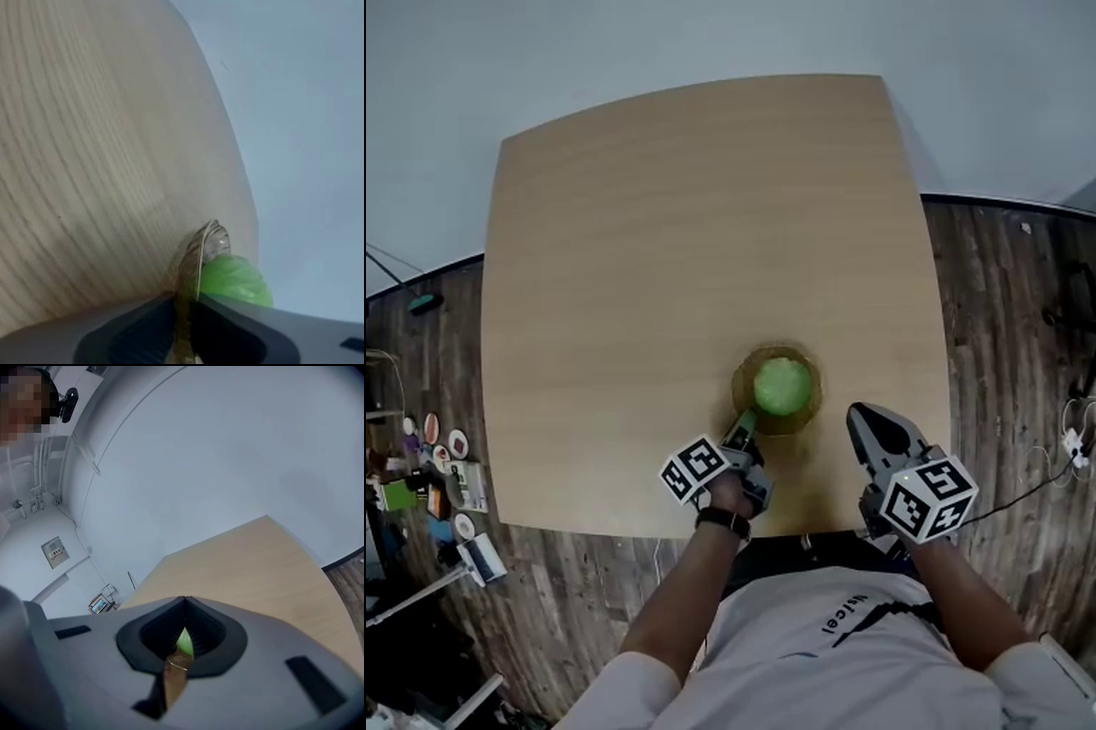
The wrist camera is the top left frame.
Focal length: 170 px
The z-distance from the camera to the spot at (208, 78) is 538 mm.
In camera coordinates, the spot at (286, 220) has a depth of 765 mm.
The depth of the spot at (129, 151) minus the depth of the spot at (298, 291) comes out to -735 mm.
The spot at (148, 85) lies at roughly 180 mm from the camera.
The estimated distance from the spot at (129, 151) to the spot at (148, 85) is 99 mm.
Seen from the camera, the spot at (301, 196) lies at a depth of 705 mm.
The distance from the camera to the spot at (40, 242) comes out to 58 mm.
